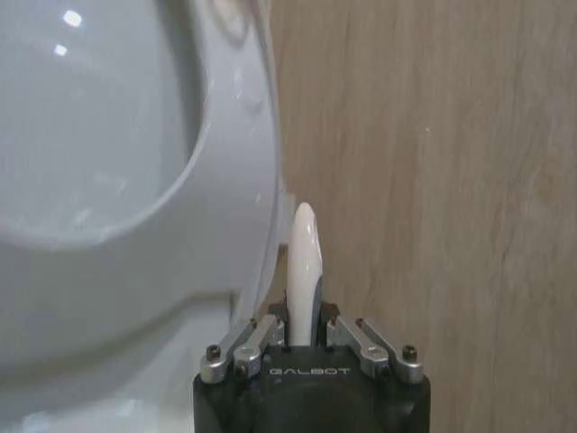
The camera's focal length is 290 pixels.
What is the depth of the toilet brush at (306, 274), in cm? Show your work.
Actual size ≈ 2.3 cm
Edge pixels: (286, 273), (322, 275)
Size in pixels = √((322 - 286)² + (275 - 273)²) = 36 px
Depth = focal length · actual size / size in pixels = 290 · 2.3 / 36 = 18.5 cm
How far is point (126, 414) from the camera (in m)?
0.235
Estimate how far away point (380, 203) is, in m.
0.520
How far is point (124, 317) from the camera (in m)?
0.216
